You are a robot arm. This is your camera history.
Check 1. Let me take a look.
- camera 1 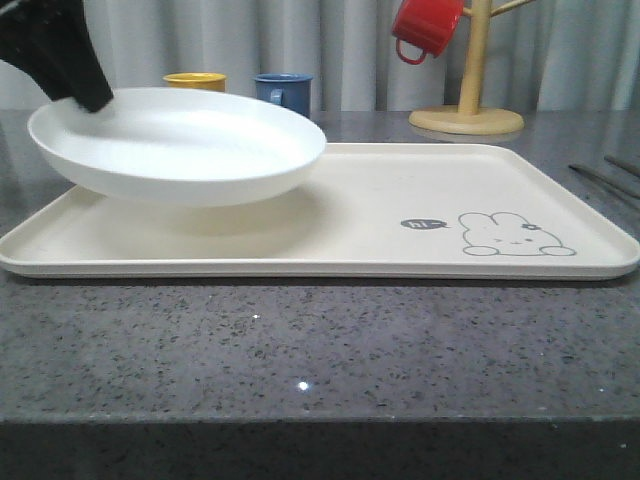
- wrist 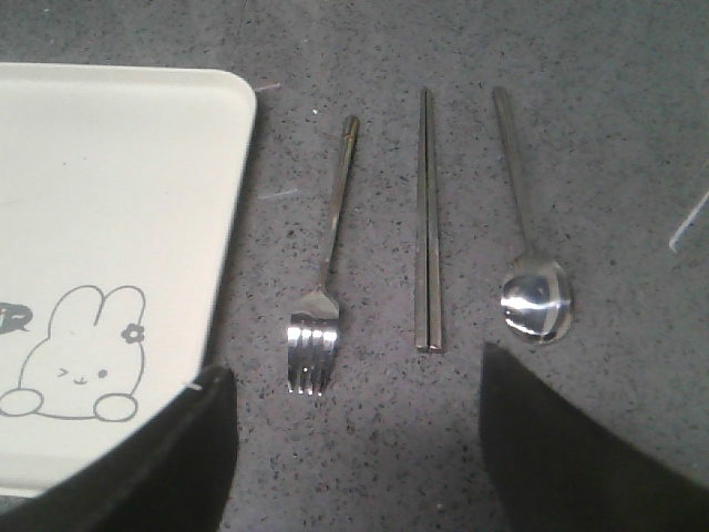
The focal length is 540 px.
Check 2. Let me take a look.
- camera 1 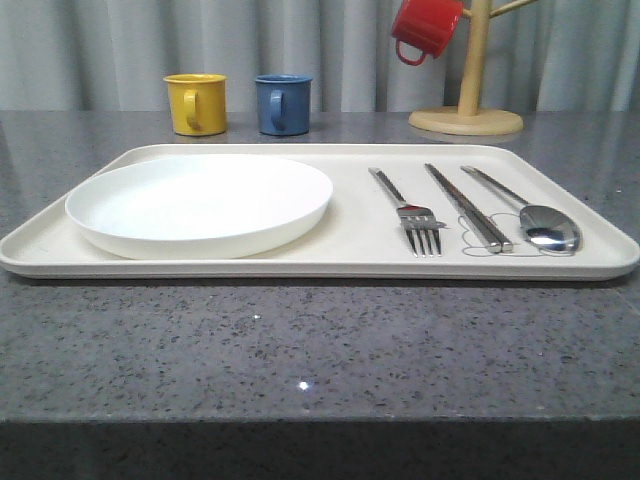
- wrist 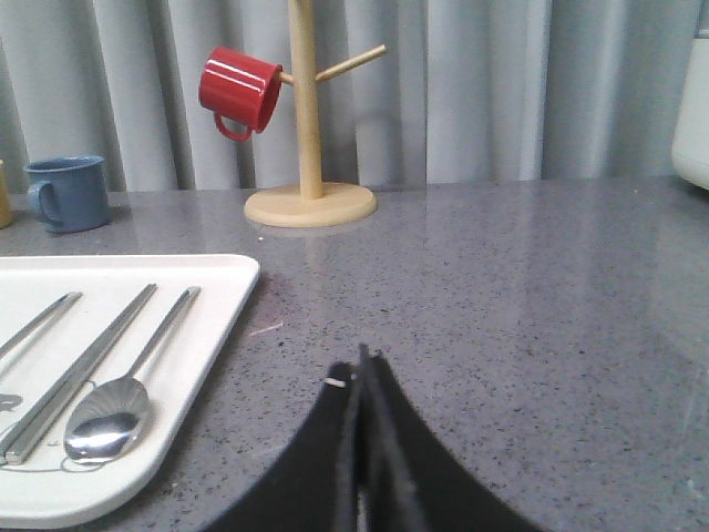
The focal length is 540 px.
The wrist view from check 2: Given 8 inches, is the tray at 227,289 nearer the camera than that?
no
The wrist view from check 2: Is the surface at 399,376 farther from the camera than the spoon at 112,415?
yes
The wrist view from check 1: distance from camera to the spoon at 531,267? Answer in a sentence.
It's roughly 11.7 inches from the lens.
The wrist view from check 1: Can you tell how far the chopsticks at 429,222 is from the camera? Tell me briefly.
12.3 inches, roughly.
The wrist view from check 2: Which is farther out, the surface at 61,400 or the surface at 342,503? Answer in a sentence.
That's the surface at 61,400.
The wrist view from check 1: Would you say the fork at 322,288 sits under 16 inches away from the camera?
yes
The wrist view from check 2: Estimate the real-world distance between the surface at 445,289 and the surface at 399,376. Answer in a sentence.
It comes to 4.8 inches.
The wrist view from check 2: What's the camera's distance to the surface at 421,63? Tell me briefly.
Roughly 26.1 inches.
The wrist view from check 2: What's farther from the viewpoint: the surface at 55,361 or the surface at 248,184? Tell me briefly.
Probably the surface at 248,184.
